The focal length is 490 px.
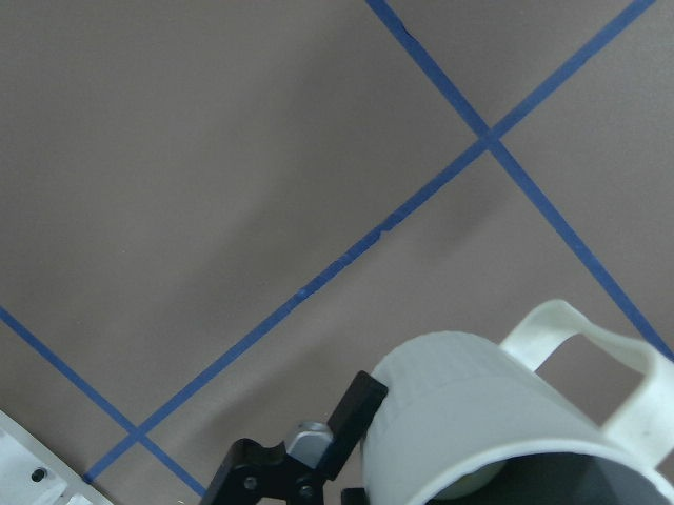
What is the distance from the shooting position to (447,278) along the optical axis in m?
0.38

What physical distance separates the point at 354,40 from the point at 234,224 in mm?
162

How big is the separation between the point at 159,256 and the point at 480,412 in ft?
0.96

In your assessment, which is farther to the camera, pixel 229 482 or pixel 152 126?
pixel 152 126

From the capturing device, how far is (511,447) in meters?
0.17

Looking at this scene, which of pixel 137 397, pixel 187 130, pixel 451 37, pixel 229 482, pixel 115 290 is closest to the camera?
pixel 229 482

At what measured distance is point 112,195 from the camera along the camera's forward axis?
1.257 ft

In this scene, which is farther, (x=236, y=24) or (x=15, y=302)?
(x=15, y=302)

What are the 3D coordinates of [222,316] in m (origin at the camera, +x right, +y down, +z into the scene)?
(-0.095, 0.050, 0.405)

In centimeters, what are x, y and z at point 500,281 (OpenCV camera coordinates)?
(12.7, 2.0, 38.2)

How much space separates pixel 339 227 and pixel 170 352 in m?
0.18

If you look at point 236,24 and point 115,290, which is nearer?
point 236,24

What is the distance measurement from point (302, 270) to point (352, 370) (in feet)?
0.31

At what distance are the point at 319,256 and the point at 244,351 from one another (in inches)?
4.19

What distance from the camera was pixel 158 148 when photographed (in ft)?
1.22

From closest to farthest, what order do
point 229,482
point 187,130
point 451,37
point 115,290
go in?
point 229,482
point 451,37
point 187,130
point 115,290

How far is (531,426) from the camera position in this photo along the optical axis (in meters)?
0.18

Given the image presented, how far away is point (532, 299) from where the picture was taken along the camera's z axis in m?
0.38

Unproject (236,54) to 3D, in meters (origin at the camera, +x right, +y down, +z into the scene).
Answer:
(-0.072, -0.144, 0.349)

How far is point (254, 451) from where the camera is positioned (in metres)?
0.19

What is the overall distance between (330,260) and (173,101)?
0.17 m

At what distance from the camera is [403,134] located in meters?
0.36

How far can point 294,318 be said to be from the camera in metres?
0.40
